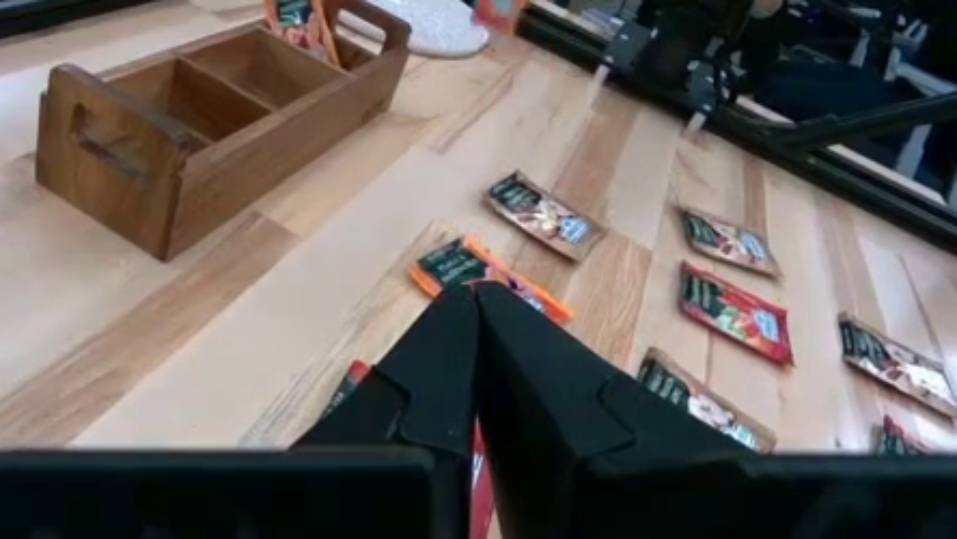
the wooden box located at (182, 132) forward distance from tips along the gripper's pointing direction - 179 mm
